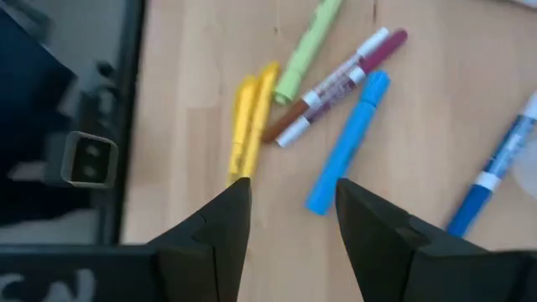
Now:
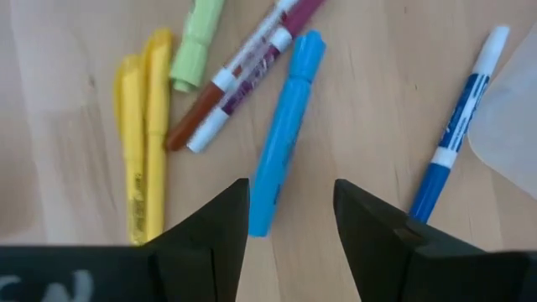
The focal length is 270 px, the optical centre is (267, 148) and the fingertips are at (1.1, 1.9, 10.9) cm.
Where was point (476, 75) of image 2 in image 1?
[522, 117]
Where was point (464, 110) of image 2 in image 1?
[508, 143]
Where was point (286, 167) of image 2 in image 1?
[347, 166]
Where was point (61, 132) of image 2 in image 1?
[194, 122]
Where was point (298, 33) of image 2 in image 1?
[370, 71]
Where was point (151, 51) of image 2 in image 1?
[263, 77]
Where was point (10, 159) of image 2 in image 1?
[160, 136]
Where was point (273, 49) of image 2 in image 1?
[350, 81]
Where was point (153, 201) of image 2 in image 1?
[245, 176]
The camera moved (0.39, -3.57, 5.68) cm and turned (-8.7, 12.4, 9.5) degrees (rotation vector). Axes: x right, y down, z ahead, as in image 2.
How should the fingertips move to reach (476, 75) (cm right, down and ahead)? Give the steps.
Same point in image 1: (522, 117)
Lens distortion: small
With the camera's turn undone = (522, 117) rotated by (8.7, -12.4, -9.5) degrees = (426, 50)
Disparity in x = 426 - 476 = -50 px
Pixels from centre = 426 - 267 = 159 px
Depth = (focal length × move right - pixels from centre × move ahead) / disparity = (270 × 0.39 - 159 × 5.68) / (-50) = (105.3 - 903.12) / (-50) = -797.82 / (-50) = 16.0 cm
Right of the camera = (x - centre x) × depth / focal length = (476 - 267) × 16.0 / 270 = 12.4 cm
Down from the camera = (y - centre y) × depth / focal length = (75 - 148) × 16.0 / 270 = -4.3 cm
Offset = (right, down, depth) - fingertips = (12.4, -4.3, 16.0) - (1.1, 1.9, 10.9) = (11.3, -6.2, 5.1) cm
Between the fingers? no
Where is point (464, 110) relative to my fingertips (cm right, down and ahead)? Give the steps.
Same point in image 1: (508, 143)
Lens distortion: small
With the camera's turn undone = (508, 143) rotated by (8.7, -12.4, -9.5) degrees = (416, 75)
Disparity in x = 416 - 464 = -48 px
Pixels from centre = 416 - 267 = 149 px
Depth = (focal length × move right - pixels from centre × move ahead) / disparity = (270 × 0.39 - 149 × 5.68) / (-48) = (105.3 - 846.32) / (-48) = -741.02 / (-48) = 15.4 cm
Right of the camera ≈ 11.4 cm
Down from the camera ≈ -2.2 cm
Offset = (right, down, depth) - fingertips = (11.4, -2.2, 15.4) - (1.1, 1.9, 10.9) = (10.3, -4.1, 4.5) cm
Between the fingers? no
